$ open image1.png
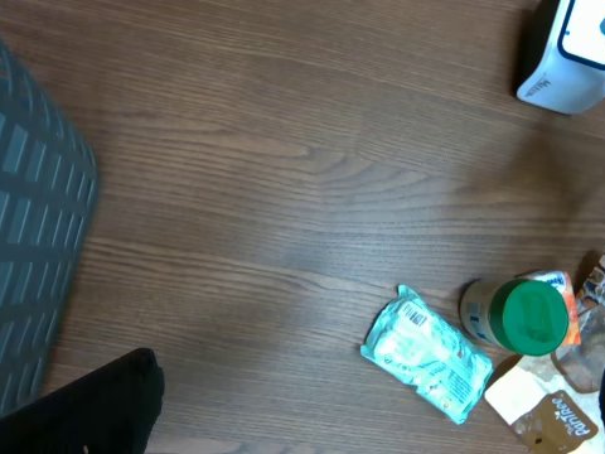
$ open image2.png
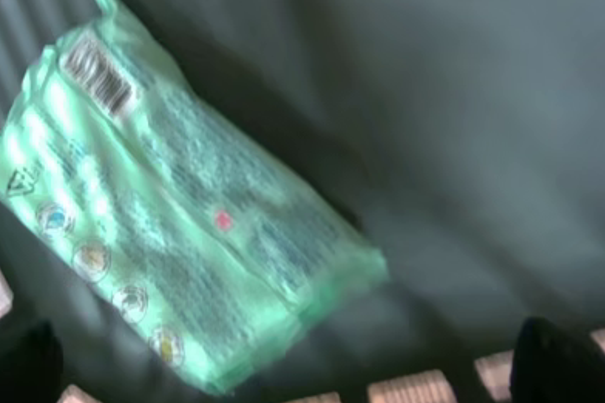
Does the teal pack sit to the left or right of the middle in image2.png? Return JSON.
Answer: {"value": "left"}
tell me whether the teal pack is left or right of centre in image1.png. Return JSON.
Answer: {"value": "right"}
